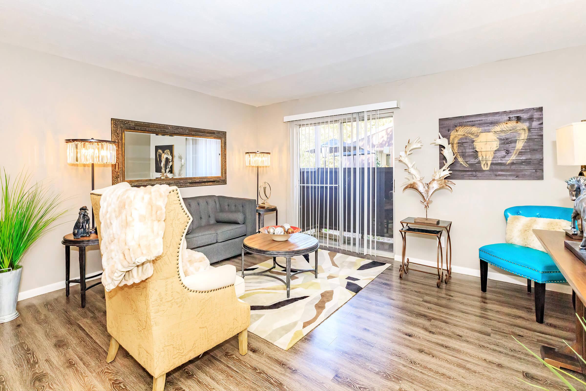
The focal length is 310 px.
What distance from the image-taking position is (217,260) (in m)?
4.17

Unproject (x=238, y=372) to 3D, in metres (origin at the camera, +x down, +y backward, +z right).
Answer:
(1.17, -2.04, -0.36)

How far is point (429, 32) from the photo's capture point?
111 inches

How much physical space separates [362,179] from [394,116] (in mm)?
1010

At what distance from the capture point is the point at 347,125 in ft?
15.7

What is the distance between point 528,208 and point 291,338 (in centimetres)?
284

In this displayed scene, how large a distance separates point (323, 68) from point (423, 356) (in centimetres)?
317

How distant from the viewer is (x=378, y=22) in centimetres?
265

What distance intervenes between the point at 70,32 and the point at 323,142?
341 cm

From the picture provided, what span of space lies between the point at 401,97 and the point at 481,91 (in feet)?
3.10

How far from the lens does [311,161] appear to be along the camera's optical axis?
5180mm

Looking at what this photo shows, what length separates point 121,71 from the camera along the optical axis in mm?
3830

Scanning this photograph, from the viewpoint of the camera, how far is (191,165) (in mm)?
4734

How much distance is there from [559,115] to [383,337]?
2.97 m

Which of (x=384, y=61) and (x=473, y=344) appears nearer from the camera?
(x=473, y=344)

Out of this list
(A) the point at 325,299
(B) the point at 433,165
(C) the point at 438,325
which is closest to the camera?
(C) the point at 438,325

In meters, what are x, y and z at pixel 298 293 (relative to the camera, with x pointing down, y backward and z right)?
(1.02, -3.21, 0.06)

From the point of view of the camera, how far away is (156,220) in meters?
1.57

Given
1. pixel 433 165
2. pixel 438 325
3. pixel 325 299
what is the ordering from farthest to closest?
pixel 433 165
pixel 325 299
pixel 438 325

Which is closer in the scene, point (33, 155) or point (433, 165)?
point (33, 155)

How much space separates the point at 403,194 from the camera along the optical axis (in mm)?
4281

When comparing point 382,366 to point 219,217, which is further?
point 219,217

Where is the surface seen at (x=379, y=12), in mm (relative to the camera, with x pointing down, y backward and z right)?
(-1477, -2479, 698)
